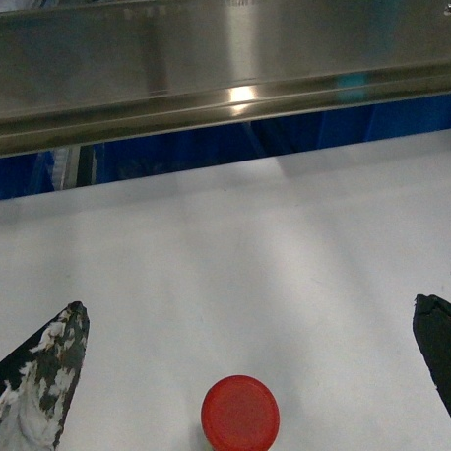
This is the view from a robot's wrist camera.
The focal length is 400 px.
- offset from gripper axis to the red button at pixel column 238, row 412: 0.1 cm left, 10.1 cm down
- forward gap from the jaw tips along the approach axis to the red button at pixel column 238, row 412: 4.1 cm
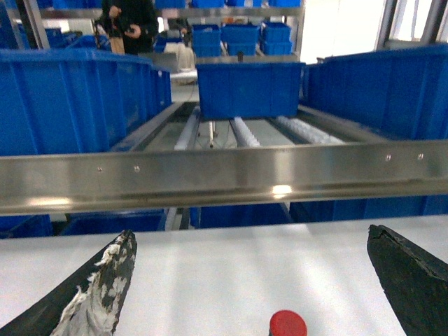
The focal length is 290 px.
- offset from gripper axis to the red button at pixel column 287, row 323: 4.9 cm right, 20.7 cm down
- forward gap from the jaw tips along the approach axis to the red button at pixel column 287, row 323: 9.5 cm
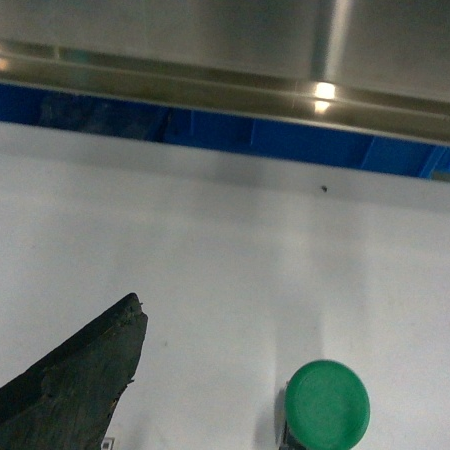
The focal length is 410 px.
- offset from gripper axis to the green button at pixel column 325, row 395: 1.2 cm right, 7.9 cm down
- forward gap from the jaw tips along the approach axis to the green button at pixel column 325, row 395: 3.3 cm
